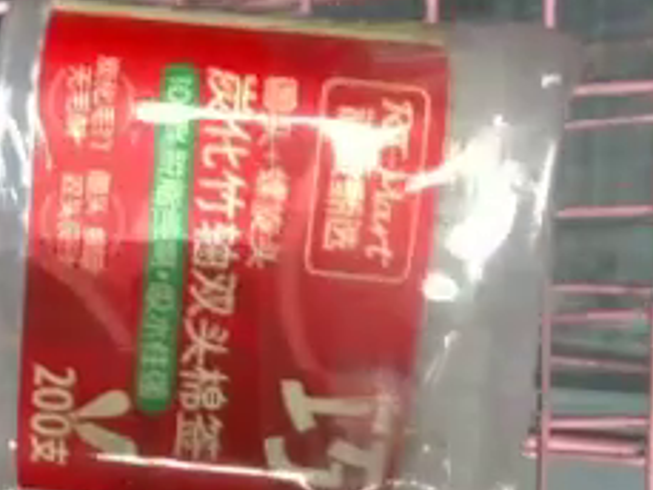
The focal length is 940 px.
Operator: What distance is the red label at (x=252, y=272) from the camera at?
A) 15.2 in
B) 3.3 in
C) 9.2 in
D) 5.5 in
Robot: D)
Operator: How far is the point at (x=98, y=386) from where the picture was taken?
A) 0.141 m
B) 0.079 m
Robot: A)
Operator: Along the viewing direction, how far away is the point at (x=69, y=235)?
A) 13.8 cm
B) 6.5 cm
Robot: A)
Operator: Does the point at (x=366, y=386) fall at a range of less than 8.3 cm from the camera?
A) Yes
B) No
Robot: B)
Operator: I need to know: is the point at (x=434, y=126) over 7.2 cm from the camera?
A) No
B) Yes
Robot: B)
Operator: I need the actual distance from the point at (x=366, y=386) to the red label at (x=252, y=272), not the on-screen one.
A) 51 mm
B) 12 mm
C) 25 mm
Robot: C)
